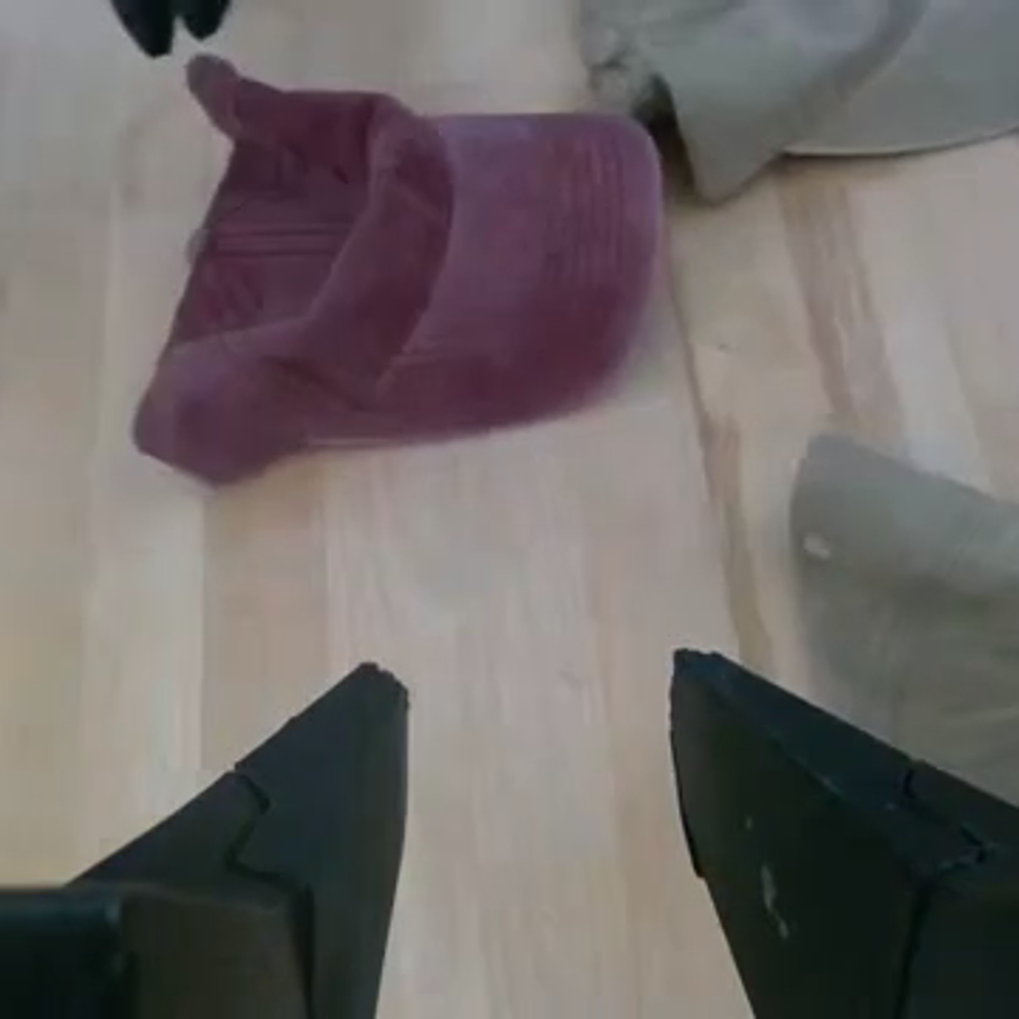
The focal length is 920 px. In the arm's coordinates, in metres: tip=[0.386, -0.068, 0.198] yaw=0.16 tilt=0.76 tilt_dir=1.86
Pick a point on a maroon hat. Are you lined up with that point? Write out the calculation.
Maroon hat: pixel (397, 270)
Where the gripper would land if lowered vertically: (558, 822)
Error right in the picture ≈ -0.045 m
Error up in the picture ≈ 0.175 m
Picture right, in the arm's axes = (cos(yaw), sin(yaw)) = (cos(0.16), sin(0.16)) = (0.987, 0.159)
Picture up, in the arm's axes = (-sin(yaw), cos(yaw)) = (-0.159, 0.987)
Move = error right * picture right + error up * picture up = -0.045 * (0.987, 0.159) + 0.175 * (-0.159, 0.987) = (-0.072, 0.166) m
New position = tip + move = (0.386, -0.068) + (-0.072, 0.166) = (0.314, 0.098) m
Length of the move = sqrt((-0.072)^2 + 0.166^2) = 0.181 m
Lined up (within 0.02 m)? 0.181 >= 0.02, so no
